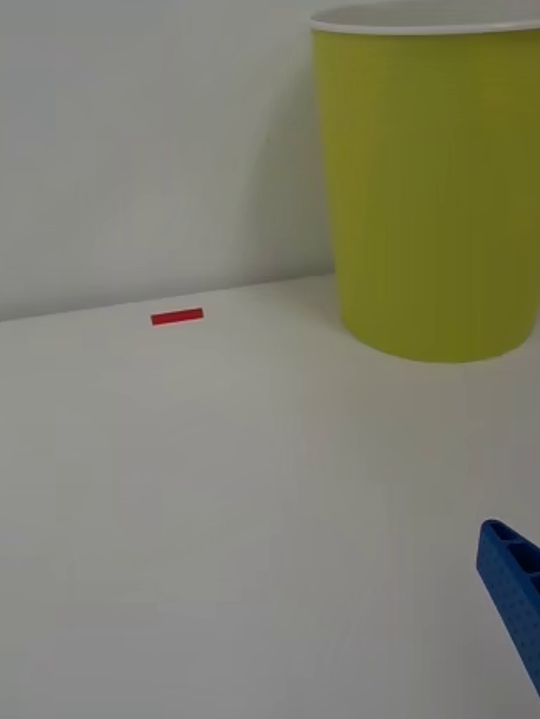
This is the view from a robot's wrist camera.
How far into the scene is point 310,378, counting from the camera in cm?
Roughly 47.7cm.
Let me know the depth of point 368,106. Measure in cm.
Roughly 39.1cm.
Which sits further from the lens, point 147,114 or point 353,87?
Point 147,114.
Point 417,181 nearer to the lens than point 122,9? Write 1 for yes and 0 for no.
1
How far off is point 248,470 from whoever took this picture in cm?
Roughly 39.3cm.
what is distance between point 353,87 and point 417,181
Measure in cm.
Roughly 6.8cm.
